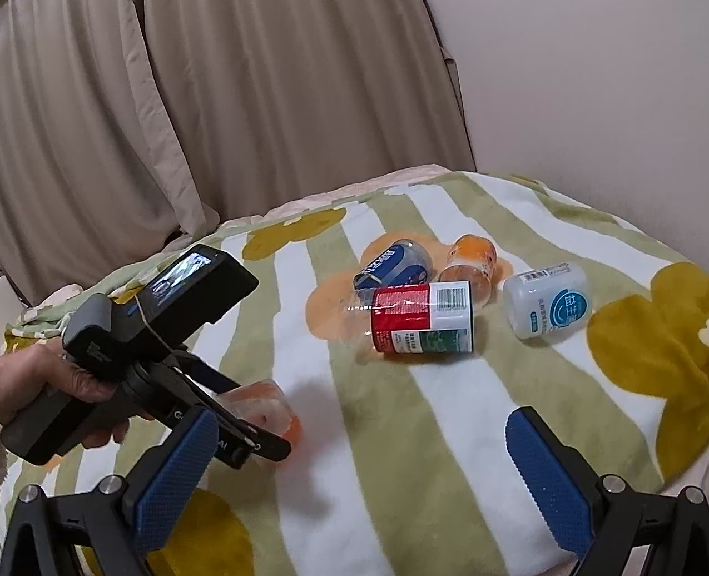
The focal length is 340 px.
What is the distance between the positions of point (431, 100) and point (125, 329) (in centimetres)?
117.4

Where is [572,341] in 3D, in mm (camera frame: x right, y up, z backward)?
(203, -47, -271)

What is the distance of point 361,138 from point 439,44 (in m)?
0.46

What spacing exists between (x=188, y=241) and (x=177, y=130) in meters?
0.40

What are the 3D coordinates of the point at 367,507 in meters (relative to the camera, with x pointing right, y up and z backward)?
(0.009, -0.152, -0.203)

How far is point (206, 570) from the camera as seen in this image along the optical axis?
0.583ft

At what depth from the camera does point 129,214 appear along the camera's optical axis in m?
0.93

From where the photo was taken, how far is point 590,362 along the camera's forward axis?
24.3 centimetres

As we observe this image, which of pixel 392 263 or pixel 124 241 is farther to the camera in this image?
pixel 124 241

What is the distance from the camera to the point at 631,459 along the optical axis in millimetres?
163

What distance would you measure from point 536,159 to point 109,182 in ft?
4.19

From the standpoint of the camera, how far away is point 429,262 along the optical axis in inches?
16.55

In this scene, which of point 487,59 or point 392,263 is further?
point 487,59

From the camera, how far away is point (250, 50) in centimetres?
90.7

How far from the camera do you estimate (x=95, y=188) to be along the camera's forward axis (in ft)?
2.86

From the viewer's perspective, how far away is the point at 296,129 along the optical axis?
1.04 metres

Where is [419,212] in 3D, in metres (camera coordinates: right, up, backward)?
(0.111, 0.131, -0.577)

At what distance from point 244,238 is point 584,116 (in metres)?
0.80

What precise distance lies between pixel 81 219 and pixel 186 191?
1.714 feet

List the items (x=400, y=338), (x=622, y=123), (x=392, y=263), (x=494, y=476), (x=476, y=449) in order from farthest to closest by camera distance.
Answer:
(x=622, y=123) > (x=392, y=263) > (x=400, y=338) > (x=476, y=449) > (x=494, y=476)

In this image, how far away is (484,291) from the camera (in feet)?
1.11

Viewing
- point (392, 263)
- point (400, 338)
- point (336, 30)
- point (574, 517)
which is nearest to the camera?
point (574, 517)

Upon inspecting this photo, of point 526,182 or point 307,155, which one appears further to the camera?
point 307,155
